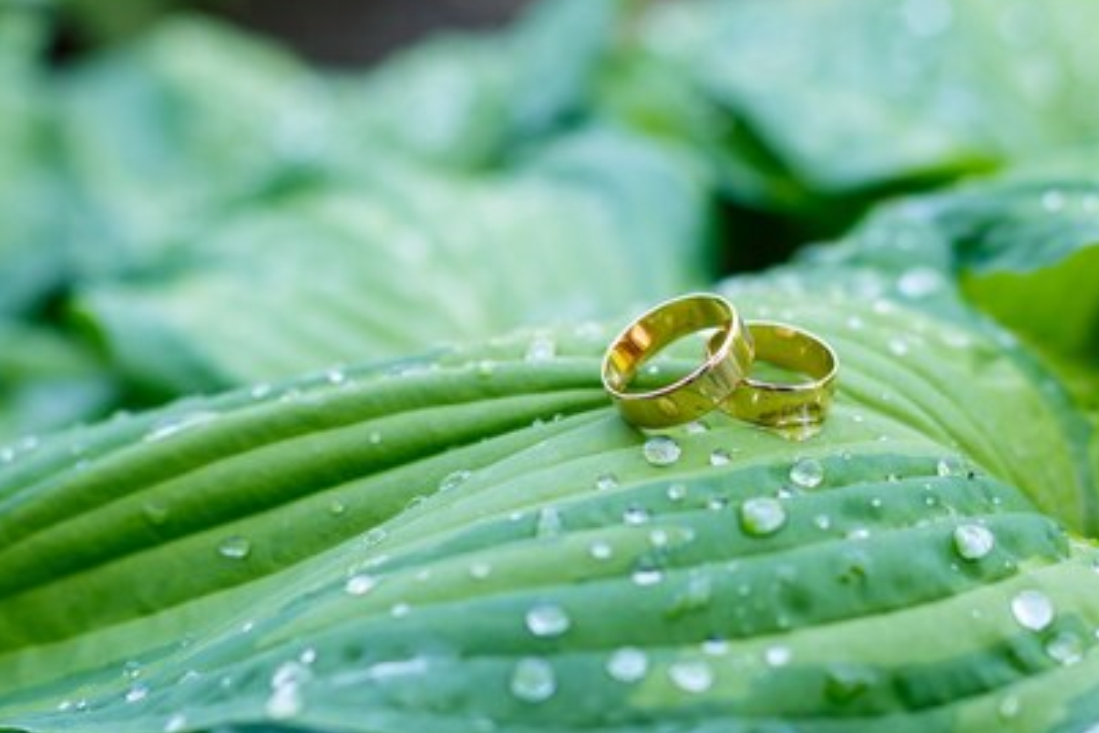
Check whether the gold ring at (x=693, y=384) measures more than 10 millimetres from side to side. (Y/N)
Y
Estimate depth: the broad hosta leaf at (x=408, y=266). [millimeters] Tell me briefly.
It's about 565 millimetres away.
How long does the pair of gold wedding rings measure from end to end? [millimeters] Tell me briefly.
I'd guess 34 millimetres.
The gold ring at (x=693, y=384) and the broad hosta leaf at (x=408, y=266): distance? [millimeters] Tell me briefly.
About 192 millimetres.
